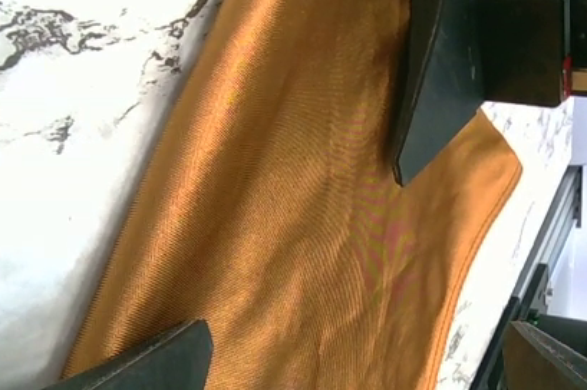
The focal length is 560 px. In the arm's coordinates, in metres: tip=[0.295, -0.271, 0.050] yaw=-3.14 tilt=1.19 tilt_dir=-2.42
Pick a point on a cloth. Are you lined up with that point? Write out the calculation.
Cloth: pixel (271, 228)
Going straight down, the gripper lands at: (241, 316)
Gap right in the image ~ 0.017 m
Gap up in the image ~ 0.024 m
Image right, in the arm's axes = (cos(yaw), sin(yaw)) = (cos(-3.14), sin(-3.14)) = (-1.000, -0.002)
Image up, in the arm's axes = (-sin(yaw), cos(yaw)) = (0.002, -1.000)
Move = gap right * image right + gap up * image up = 0.017 * (-1.000, -0.002) + 0.024 * (0.002, -1.000) = (-0.017, -0.024) m
New position = tip + move = (0.295, -0.271) + (-0.017, -0.024) = (0.278, -0.295) m
Length of the move = sqrt((-0.017)**2 + (-0.024)**2) = 0.029 m
Lined up (within 0.02 m)? 0.029 >= 0.02, so no
